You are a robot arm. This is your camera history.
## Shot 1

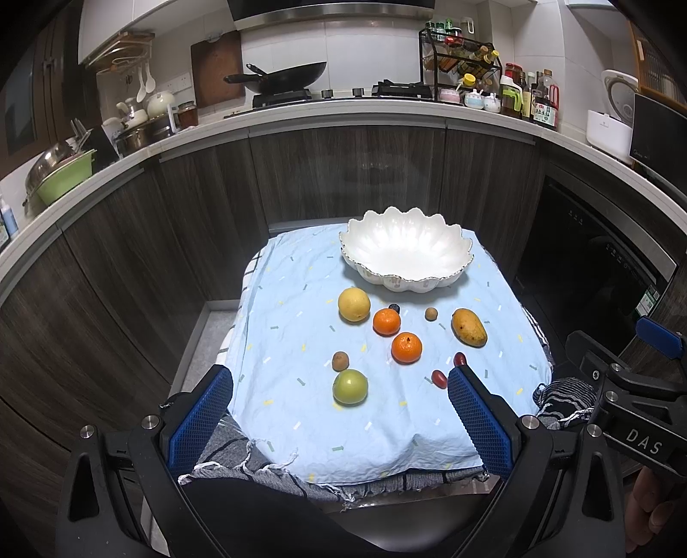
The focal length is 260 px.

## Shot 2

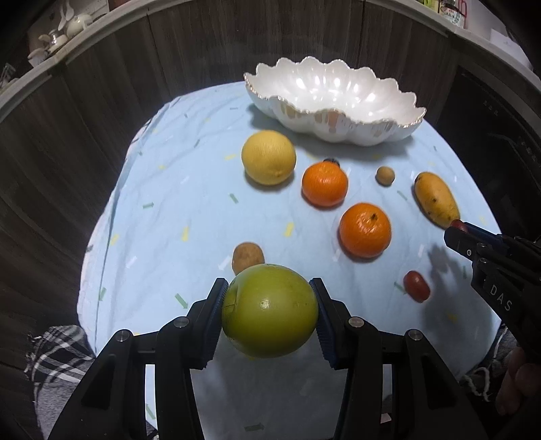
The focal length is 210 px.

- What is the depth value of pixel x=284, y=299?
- approximately 8.2 centimetres
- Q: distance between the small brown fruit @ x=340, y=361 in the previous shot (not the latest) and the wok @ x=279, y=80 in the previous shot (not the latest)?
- approximately 91.4 centimetres
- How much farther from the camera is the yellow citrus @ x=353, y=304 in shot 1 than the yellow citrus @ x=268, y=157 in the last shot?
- 24.9 centimetres
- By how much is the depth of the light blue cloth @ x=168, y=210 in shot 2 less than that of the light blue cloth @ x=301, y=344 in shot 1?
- 22.1 centimetres
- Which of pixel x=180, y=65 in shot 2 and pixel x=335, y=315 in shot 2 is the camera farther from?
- pixel x=180, y=65 in shot 2
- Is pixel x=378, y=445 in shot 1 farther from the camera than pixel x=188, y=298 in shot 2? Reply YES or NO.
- YES
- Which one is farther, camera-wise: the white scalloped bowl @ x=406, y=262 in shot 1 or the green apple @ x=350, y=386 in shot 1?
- the white scalloped bowl
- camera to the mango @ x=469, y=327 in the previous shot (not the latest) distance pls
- approximately 39.1 centimetres
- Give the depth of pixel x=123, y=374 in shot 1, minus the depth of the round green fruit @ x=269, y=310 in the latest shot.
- 46.4 centimetres
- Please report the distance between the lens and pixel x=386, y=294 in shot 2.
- approximately 15.0 centimetres
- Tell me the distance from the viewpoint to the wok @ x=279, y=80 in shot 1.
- approximately 68.0 centimetres
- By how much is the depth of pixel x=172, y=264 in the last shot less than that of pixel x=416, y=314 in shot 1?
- 28.7 centimetres
